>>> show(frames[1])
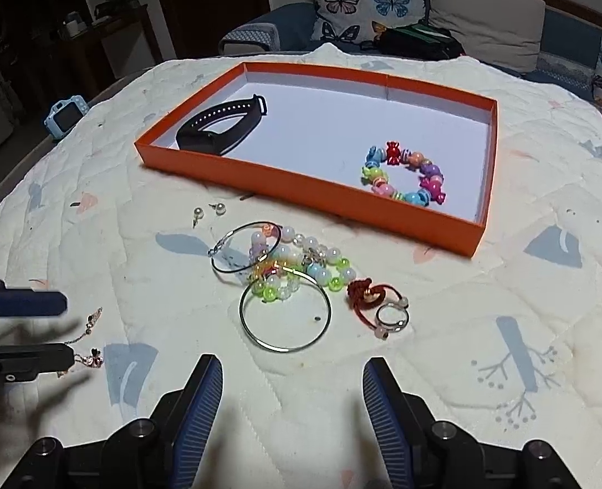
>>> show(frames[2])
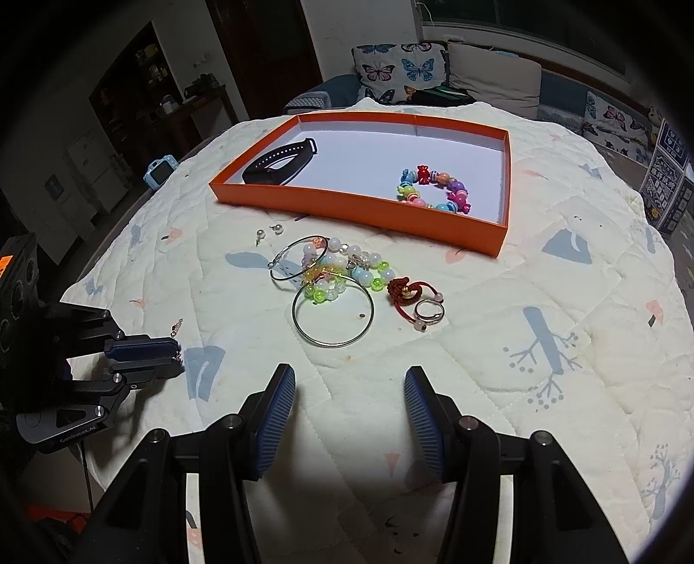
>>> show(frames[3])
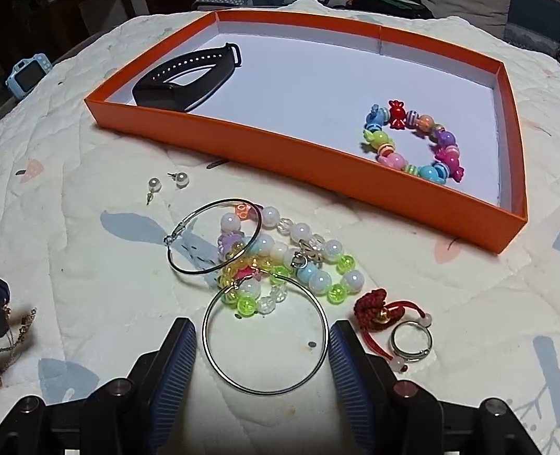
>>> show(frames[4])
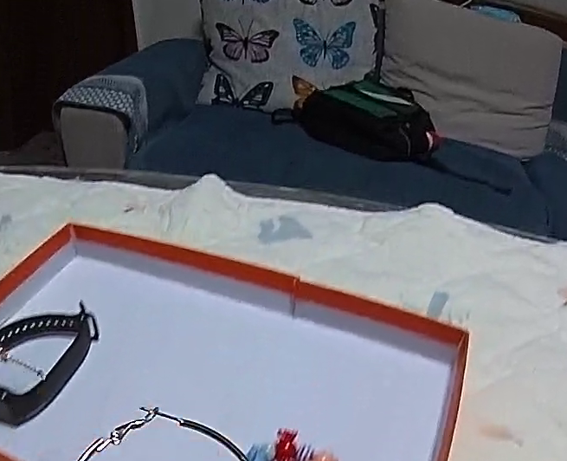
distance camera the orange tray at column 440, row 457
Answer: 25.1cm
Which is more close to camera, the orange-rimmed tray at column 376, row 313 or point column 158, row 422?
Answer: point column 158, row 422
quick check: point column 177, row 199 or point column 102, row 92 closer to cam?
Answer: point column 177, row 199
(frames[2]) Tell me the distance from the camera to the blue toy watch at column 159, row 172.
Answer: 40.9cm
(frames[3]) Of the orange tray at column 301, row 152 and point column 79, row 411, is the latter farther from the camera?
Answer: nope
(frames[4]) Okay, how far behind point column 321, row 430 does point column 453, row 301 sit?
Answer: 10.2cm
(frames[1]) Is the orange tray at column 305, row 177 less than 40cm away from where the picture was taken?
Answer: yep
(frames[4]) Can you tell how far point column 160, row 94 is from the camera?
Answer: 154.8cm
